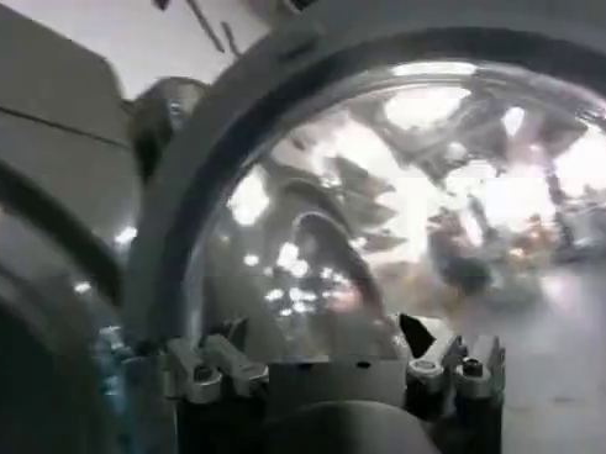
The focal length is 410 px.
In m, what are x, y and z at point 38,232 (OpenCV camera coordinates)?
(-0.246, 0.005, 0.382)

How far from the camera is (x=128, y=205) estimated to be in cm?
47.4

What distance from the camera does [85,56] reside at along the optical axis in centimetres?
51.4

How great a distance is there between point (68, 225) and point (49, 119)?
118 millimetres

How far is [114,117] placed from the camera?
51.2cm

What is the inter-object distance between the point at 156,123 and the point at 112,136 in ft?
0.500

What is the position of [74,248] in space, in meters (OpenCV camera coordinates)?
(-0.223, 0.021, 0.399)

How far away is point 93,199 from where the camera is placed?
43.3 centimetres

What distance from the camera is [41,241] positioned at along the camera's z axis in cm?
38.1

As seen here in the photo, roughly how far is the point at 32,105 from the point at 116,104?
4.87 inches

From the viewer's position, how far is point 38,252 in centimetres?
37.5

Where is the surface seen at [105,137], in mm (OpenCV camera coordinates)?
(-234, -106, 487)

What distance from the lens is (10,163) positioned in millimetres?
369

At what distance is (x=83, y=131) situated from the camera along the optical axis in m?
0.459

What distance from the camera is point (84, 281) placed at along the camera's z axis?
1.293ft

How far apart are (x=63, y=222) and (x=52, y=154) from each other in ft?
0.239

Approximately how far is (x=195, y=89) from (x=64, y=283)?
0.413m
